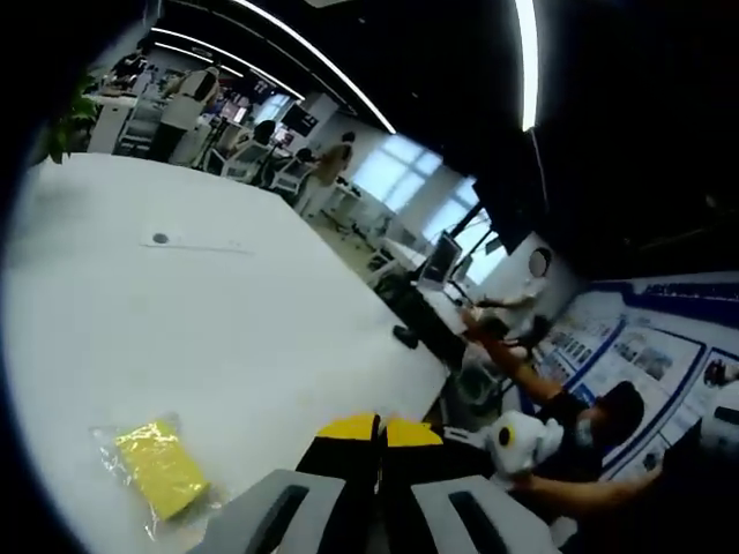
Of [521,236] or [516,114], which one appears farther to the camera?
[516,114]

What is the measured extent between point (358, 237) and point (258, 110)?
13.440 ft

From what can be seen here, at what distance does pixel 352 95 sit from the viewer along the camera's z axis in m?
3.740

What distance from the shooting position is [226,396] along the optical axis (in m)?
0.256

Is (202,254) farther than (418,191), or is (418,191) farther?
(418,191)

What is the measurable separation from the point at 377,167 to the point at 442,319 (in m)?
4.723

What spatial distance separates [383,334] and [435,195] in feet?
14.310

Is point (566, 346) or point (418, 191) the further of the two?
point (418, 191)

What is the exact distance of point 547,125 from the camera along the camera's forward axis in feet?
5.270

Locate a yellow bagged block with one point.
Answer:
(162, 464)

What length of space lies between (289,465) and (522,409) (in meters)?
2.887

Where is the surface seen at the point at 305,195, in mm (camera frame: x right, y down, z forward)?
(-1126, -1581, 3227)

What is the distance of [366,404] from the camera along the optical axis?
1.410 feet

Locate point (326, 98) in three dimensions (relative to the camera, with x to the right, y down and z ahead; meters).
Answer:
(-1.311, -4.811, 4.127)

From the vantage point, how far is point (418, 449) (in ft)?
0.252

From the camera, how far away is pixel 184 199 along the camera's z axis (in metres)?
0.488

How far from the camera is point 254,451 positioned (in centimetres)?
22.5

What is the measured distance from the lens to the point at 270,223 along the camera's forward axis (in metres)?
0.772
